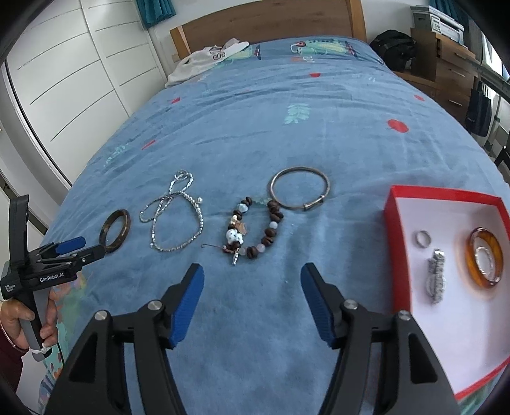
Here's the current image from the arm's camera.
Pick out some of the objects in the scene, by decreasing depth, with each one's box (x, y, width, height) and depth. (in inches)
1. white cloth: [165, 39, 84, 48], 38.0 in
2. dark brown bangle: [99, 209, 32, 44], 9.3 in
3. silver ring: [269, 166, 62, 45], 7.9 in
4. brown beaded bracelet: [222, 197, 62, 68], 7.7 in

